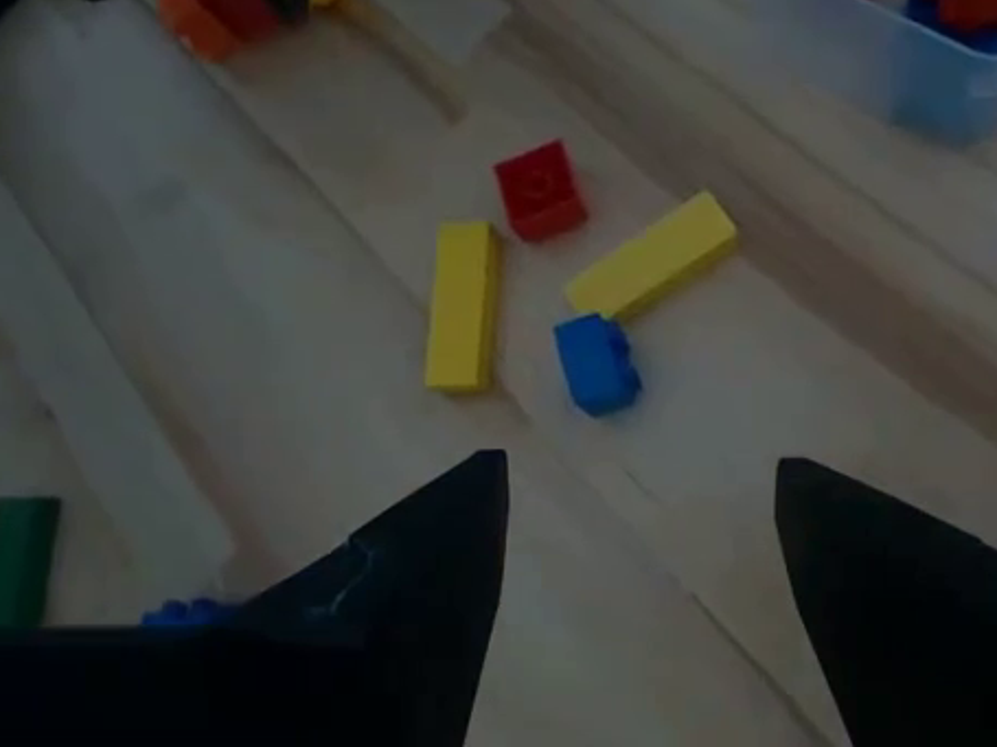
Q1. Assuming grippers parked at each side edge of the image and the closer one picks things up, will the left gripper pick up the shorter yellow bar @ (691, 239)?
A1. no

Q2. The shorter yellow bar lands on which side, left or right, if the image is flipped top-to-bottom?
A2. right

